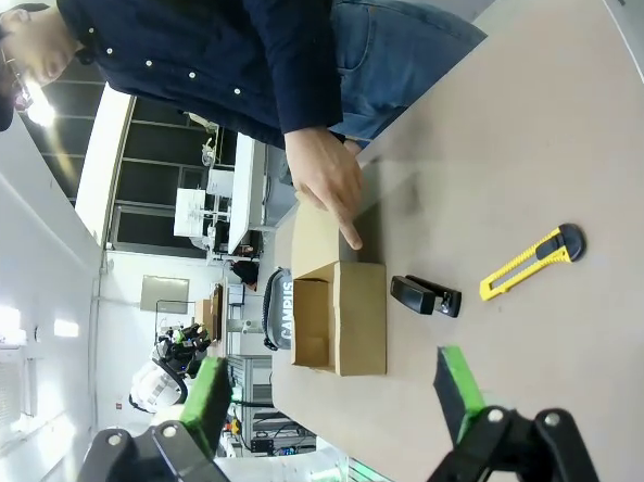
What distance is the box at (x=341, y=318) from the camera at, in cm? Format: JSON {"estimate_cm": 59.4}
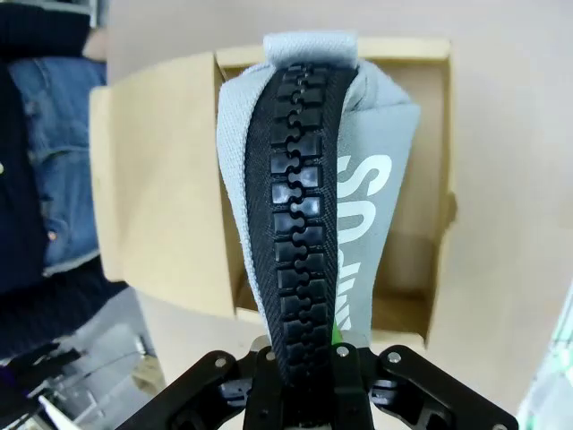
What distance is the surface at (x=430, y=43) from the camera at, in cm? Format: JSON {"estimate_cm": 18.3}
